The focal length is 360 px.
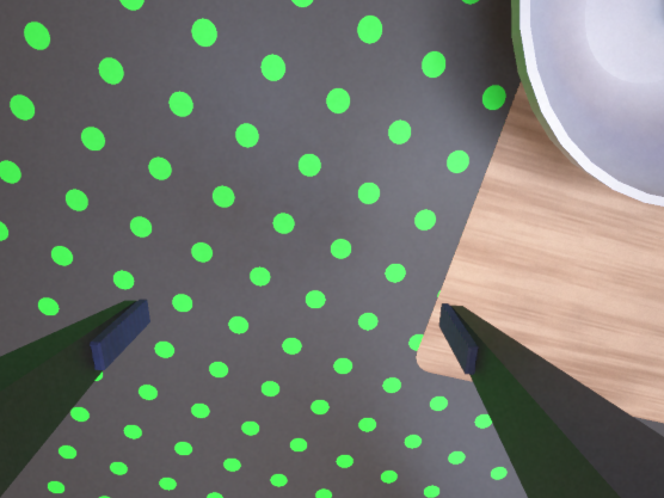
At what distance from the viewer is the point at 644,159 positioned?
0.14 m

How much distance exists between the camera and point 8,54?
14.6cm

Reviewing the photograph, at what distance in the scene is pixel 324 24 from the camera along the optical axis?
0.14 meters

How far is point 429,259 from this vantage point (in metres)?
0.18

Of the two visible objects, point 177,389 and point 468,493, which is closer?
point 177,389

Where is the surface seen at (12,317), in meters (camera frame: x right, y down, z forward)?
(-0.160, 0.034, 0.185)

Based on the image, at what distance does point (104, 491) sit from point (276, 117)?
0.791 feet

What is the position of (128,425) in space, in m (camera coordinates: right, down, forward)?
(-0.114, 0.099, 0.207)

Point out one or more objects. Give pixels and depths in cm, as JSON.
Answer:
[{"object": "bowl", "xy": [621, 71], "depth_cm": 14.5}]

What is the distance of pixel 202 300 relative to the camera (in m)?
0.18

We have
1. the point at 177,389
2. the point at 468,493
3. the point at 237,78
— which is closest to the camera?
the point at 237,78

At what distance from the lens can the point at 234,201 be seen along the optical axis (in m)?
0.17

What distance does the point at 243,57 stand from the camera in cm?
14.6

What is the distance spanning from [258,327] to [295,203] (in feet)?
0.22

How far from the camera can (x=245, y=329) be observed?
0.616 ft

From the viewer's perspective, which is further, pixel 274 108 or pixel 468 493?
pixel 468 493

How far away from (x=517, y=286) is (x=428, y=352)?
0.186ft

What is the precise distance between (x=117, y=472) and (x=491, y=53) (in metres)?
0.29
